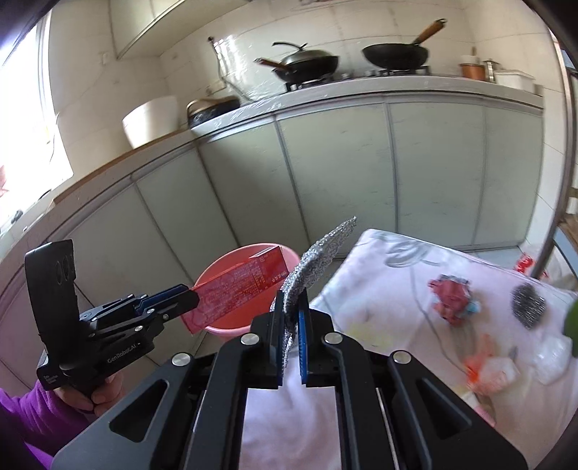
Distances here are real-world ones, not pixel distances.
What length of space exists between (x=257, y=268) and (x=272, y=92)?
128.6 centimetres

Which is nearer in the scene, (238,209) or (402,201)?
(402,201)

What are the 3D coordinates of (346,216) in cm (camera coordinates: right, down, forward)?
(23.3, -9.2, 89.4)

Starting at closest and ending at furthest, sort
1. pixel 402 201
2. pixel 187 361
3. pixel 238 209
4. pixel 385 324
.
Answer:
1. pixel 187 361
2. pixel 385 324
3. pixel 402 201
4. pixel 238 209

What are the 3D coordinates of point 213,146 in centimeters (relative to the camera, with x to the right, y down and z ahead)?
(-32.1, -38.7, 84.7)

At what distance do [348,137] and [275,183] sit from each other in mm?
347

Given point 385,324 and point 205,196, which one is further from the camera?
point 205,196

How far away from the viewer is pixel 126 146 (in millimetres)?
950

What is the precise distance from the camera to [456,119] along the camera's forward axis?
52.7 cm

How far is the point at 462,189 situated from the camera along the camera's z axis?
66.5 centimetres

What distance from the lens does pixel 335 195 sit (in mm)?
849

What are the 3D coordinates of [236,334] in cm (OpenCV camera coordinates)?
(-8.0, 14.3, 30.4)

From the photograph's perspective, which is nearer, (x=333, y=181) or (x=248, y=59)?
(x=333, y=181)

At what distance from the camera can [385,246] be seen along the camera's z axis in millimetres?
367

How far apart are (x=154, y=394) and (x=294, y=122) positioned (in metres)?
0.815

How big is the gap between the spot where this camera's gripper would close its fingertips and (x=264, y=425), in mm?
190

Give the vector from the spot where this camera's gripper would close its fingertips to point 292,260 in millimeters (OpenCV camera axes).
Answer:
(5, 5, 290)

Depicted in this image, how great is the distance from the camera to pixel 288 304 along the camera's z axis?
106mm

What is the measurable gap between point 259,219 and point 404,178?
653 millimetres

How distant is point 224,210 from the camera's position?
104.2 centimetres

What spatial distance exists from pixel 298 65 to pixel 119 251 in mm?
959

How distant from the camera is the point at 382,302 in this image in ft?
0.958

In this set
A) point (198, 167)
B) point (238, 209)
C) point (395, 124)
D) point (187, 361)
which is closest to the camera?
point (187, 361)

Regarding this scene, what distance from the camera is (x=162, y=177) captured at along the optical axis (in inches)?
27.36

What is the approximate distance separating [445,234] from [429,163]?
33.8 cm

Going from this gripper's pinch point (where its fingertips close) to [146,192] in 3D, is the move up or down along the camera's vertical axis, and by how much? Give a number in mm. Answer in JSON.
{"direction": "up", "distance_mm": 191}

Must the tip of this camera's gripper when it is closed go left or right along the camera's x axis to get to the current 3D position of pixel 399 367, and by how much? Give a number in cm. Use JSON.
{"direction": "right", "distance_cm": 3.7}
